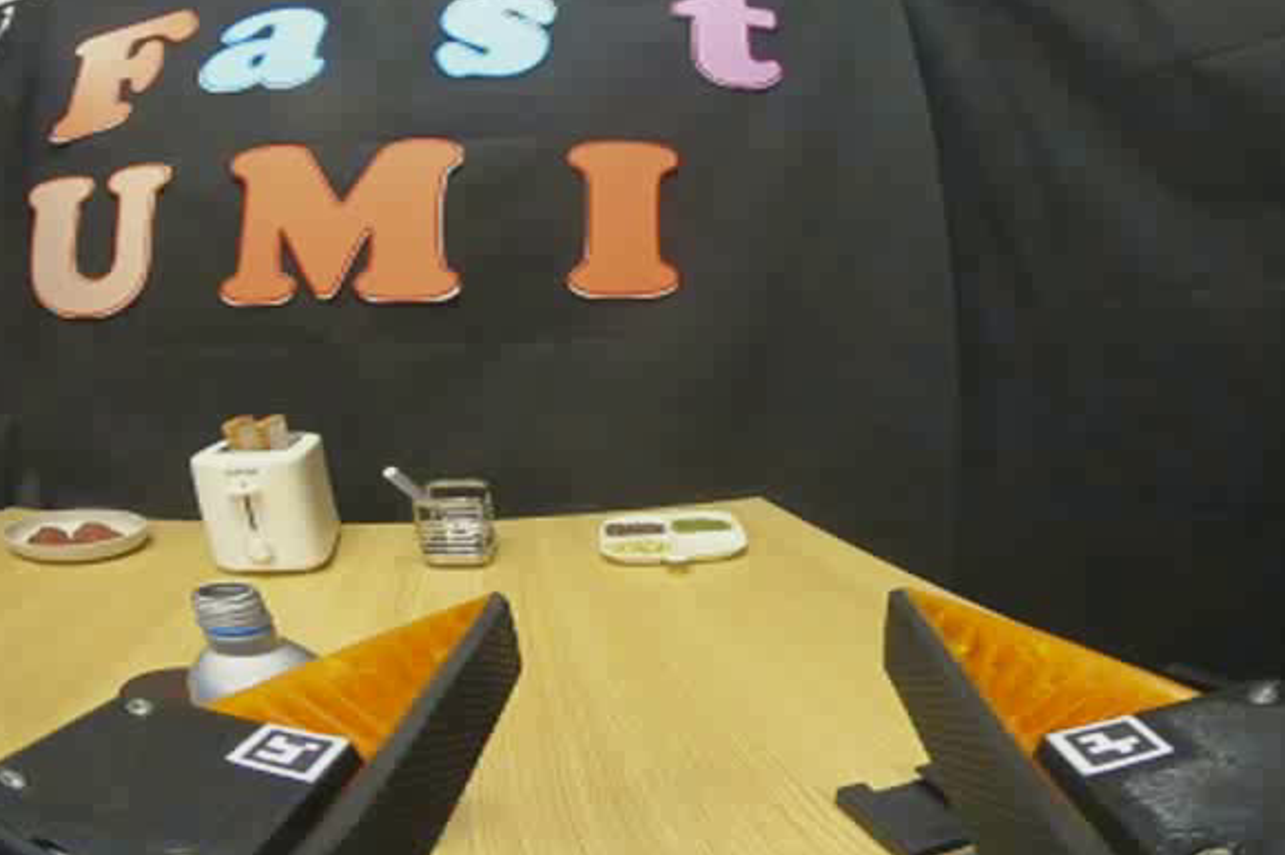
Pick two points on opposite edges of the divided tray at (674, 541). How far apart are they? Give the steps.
Real span ≈ 19.1 cm
Edges: (596, 541), (747, 534)
Span in pixels = sqrt((747 - 596)^2 + (541 - 534)^2) = 151 px
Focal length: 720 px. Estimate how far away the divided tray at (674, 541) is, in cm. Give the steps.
Depth = focal length * real span / span in pixels = 720 * 19.1 / 151 = 91.1 cm
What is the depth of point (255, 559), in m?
0.673
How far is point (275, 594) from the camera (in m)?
0.635
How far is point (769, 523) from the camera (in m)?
0.992
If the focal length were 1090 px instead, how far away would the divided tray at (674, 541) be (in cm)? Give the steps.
Depth = focal length * real span / span in pixels = 1090 * 19.1 / 151 = 137.9 cm
